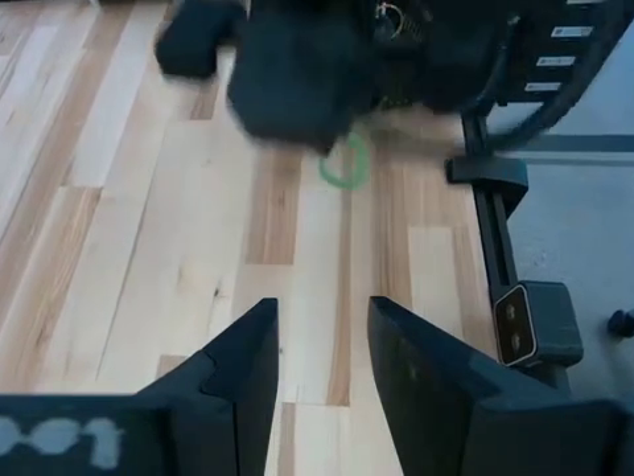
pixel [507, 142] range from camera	39.4 cm
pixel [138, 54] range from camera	46.4 cm
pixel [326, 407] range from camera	27.7 cm
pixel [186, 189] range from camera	36.8 cm
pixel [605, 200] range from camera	129.7 cm
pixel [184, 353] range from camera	29.7 cm
